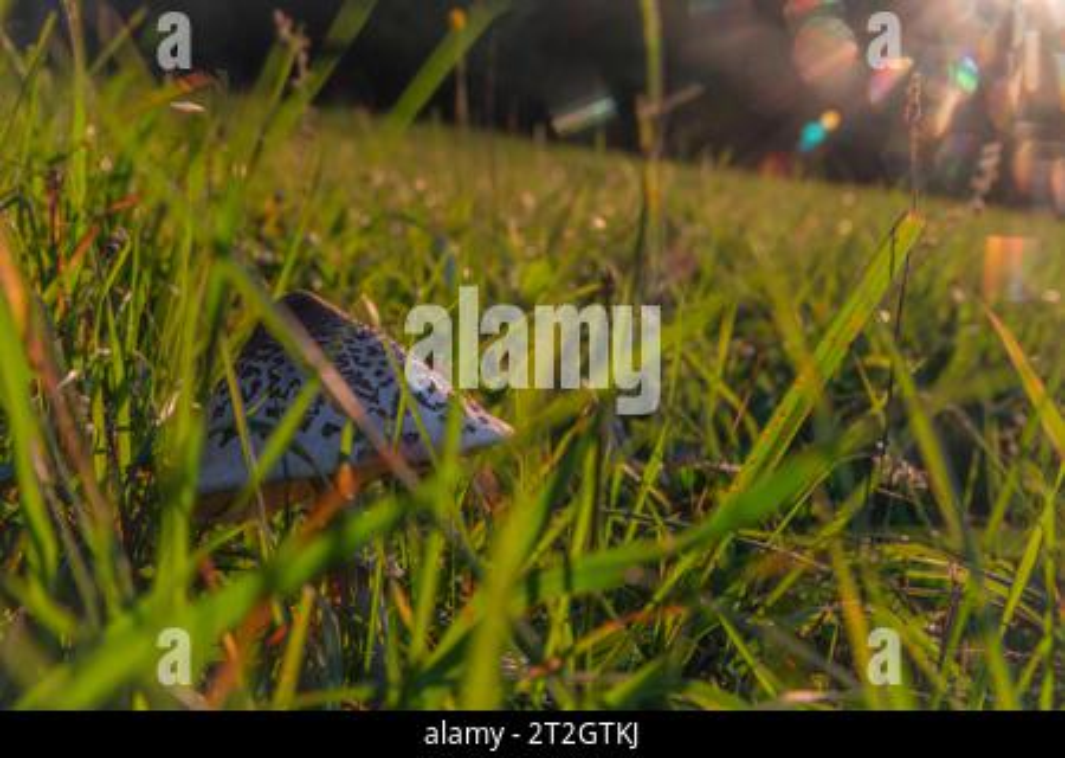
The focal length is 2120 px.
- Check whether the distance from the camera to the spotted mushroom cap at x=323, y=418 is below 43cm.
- No.
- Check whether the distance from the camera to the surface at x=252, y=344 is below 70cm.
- No.
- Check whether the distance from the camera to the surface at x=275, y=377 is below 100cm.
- Yes.
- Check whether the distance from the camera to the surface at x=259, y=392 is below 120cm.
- Yes.
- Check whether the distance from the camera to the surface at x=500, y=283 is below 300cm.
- Yes.
